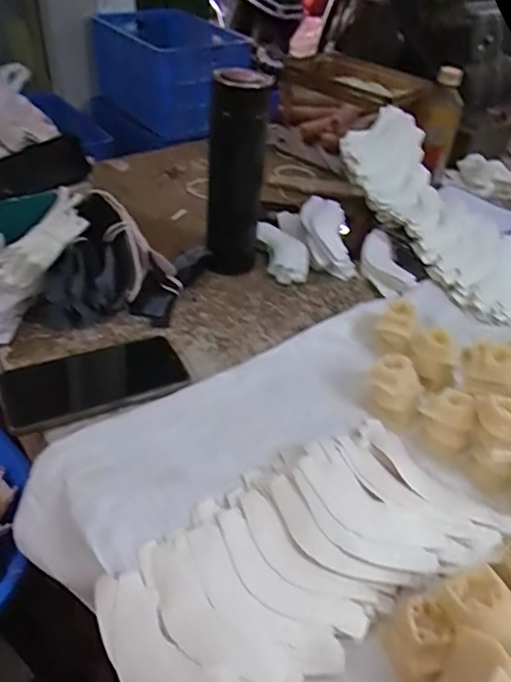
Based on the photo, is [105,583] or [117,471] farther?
[117,471]

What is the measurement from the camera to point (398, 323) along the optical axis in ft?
1.861

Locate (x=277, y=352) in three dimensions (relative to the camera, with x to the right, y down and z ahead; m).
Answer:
(0.023, 0.012, 0.563)

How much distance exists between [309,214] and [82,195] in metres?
0.299

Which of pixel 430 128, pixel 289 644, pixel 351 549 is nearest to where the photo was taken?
pixel 289 644

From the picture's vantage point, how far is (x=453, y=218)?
0.731m

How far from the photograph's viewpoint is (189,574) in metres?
0.371

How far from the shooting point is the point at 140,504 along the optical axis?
1.351ft

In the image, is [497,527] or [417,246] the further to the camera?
[417,246]

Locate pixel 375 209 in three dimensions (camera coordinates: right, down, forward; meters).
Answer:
(0.172, -0.189, 0.775)

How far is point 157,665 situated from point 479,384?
1.188 feet

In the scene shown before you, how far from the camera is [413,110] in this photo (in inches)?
33.58

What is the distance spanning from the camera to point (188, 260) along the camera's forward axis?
66.2cm

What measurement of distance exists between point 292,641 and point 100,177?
2.367ft

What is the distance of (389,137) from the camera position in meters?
0.802

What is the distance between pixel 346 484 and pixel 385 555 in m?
0.057

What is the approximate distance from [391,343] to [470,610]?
31.3cm

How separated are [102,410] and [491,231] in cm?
55.6

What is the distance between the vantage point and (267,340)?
58.6 centimetres

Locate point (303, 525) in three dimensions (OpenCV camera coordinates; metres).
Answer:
(0.035, 0.134, 0.392)

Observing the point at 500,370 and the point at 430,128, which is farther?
the point at 430,128

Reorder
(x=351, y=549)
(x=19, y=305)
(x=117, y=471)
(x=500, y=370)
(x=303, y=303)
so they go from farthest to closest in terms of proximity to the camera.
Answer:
(x=303, y=303), (x=19, y=305), (x=500, y=370), (x=117, y=471), (x=351, y=549)

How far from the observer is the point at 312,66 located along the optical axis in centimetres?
99.2
